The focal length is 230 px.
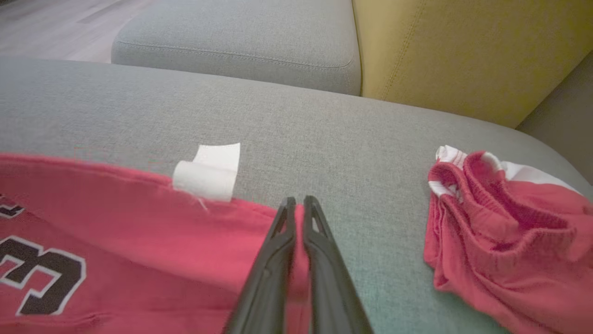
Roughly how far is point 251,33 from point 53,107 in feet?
1.20

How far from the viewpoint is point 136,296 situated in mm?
133

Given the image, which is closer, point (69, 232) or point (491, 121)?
point (69, 232)

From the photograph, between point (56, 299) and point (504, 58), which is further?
point (504, 58)

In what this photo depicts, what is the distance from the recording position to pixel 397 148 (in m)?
0.24

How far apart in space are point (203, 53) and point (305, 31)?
221 millimetres

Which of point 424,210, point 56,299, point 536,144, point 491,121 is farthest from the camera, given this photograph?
point 491,121

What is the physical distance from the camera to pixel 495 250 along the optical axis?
142mm

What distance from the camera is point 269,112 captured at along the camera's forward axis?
0.868ft

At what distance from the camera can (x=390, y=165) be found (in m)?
0.23

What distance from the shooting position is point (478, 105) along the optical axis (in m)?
0.40

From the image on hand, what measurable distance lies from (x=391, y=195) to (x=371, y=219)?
3.4 cm

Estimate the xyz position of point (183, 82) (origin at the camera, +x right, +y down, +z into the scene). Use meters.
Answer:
(-0.150, -0.137, 0.300)

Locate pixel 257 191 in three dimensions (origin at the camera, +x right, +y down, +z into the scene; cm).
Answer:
(-3.2, 0.5, 18.9)

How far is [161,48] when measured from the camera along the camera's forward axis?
451mm

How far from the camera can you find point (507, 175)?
7.60 inches

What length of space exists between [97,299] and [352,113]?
0.948ft

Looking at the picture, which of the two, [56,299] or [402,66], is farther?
[402,66]

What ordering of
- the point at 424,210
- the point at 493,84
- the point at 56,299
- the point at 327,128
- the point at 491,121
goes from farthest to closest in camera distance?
the point at 491,121
the point at 493,84
the point at 327,128
the point at 424,210
the point at 56,299

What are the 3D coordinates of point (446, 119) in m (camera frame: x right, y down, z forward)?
(0.209, -0.092, 0.317)

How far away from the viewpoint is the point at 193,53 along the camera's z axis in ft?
1.48

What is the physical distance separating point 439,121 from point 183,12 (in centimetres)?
56.9
